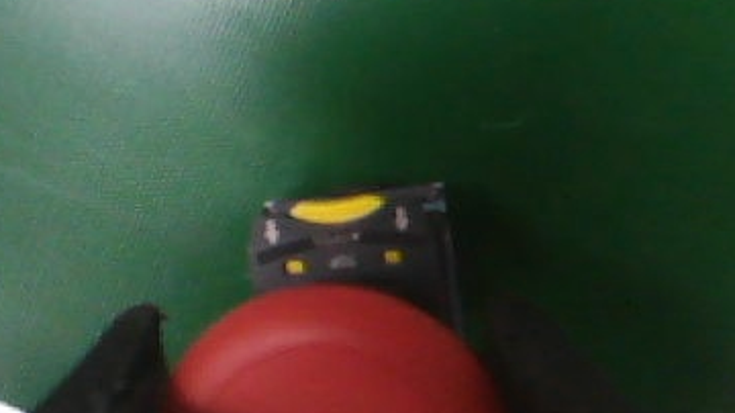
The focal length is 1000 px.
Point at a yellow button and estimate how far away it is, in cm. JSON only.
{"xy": [323, 209], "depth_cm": 11.8}
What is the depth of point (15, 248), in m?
0.186
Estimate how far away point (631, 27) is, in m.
0.178
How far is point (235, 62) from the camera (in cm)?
18.1
